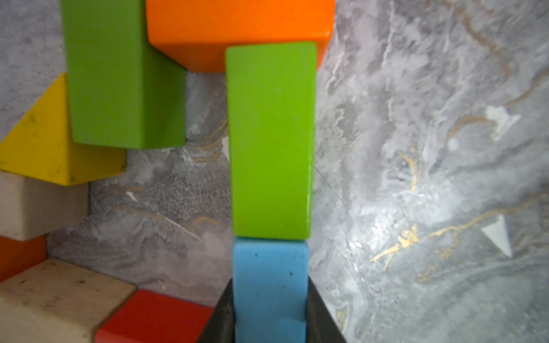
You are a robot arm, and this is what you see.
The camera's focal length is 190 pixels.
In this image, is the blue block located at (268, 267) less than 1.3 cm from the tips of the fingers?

no

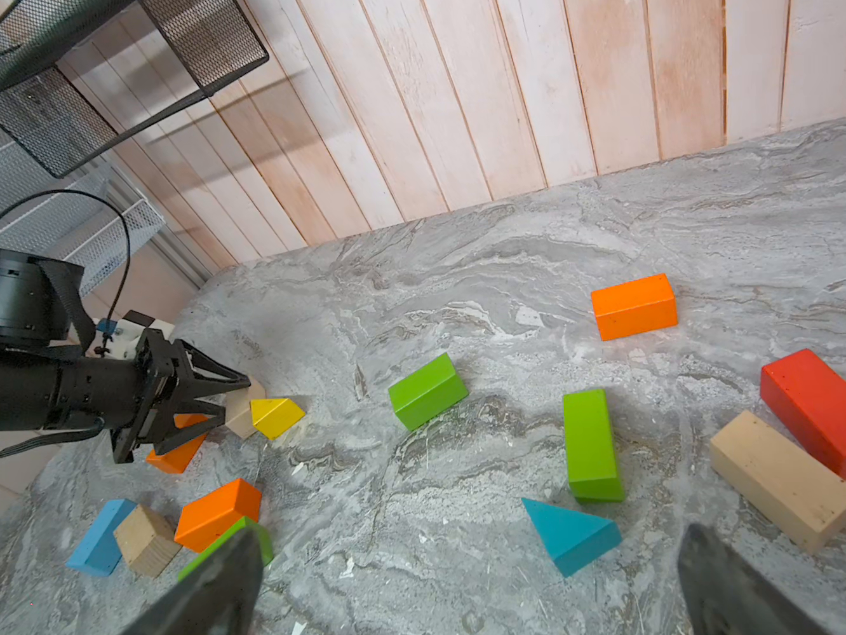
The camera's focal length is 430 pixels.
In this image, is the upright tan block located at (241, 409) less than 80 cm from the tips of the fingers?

yes

